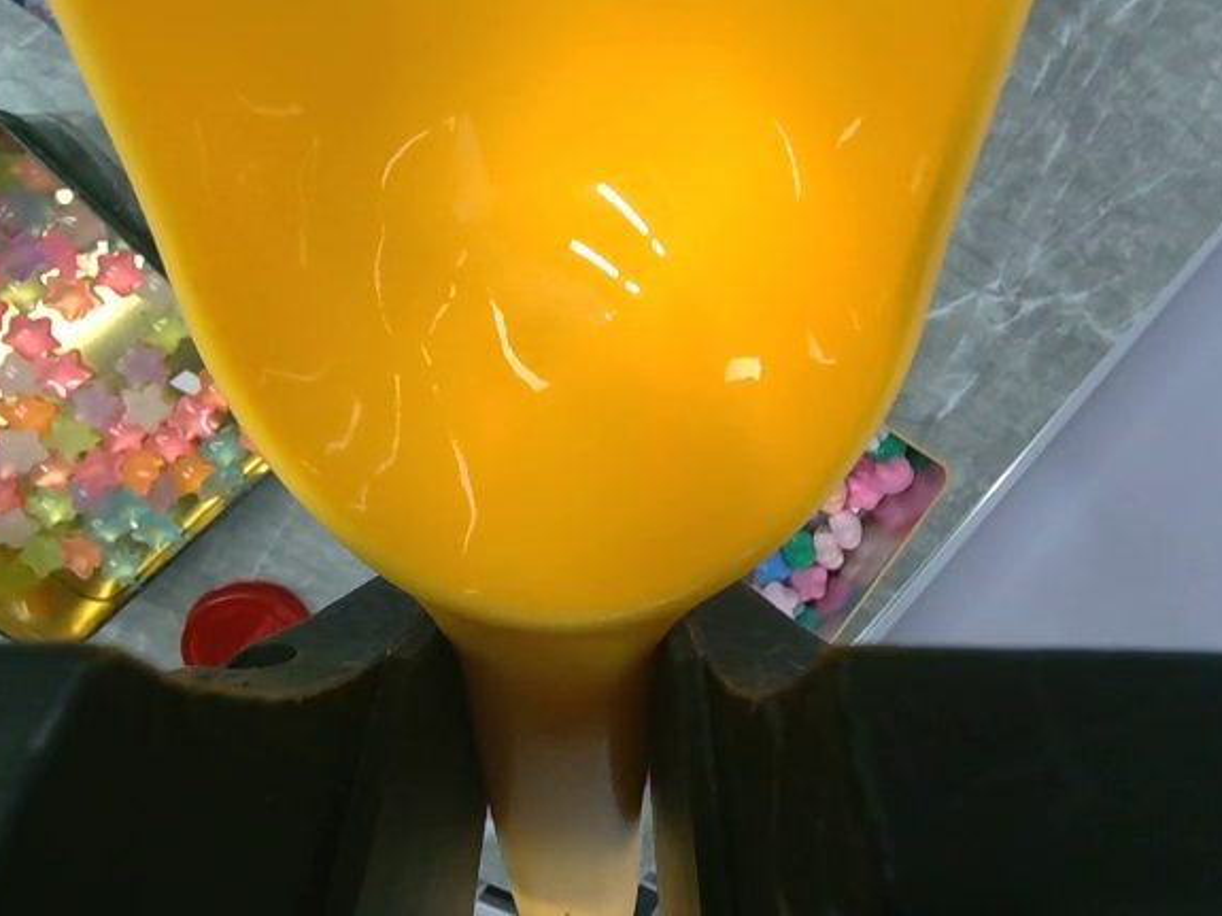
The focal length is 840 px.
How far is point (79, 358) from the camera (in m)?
0.37
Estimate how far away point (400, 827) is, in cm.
7.0
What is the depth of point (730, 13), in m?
0.06
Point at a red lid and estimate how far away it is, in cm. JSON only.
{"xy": [241, 613], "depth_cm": 42.1}
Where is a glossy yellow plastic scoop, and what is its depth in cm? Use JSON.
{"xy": [553, 202], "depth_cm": 6.5}
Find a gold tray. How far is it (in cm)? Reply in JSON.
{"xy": [86, 372], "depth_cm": 37.1}
